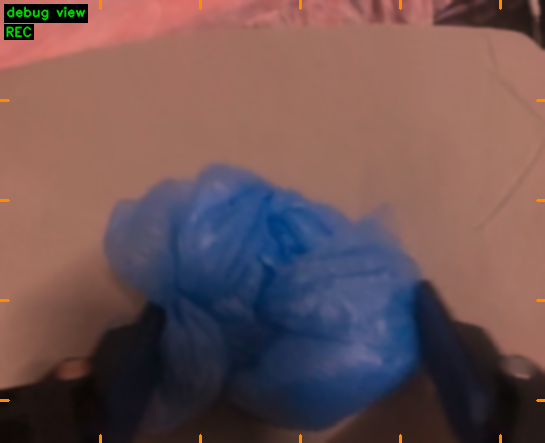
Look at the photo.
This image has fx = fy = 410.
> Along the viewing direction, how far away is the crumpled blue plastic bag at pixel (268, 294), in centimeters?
9.3cm
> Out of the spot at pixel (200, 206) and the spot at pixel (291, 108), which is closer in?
the spot at pixel (200, 206)
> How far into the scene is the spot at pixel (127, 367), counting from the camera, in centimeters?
7.8cm
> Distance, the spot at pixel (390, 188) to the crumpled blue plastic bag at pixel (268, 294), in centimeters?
8.7cm
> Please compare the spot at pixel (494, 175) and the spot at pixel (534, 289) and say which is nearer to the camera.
the spot at pixel (534, 289)
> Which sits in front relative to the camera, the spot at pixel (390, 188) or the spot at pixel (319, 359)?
the spot at pixel (319, 359)
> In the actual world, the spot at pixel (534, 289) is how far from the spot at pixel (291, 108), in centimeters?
13.5cm
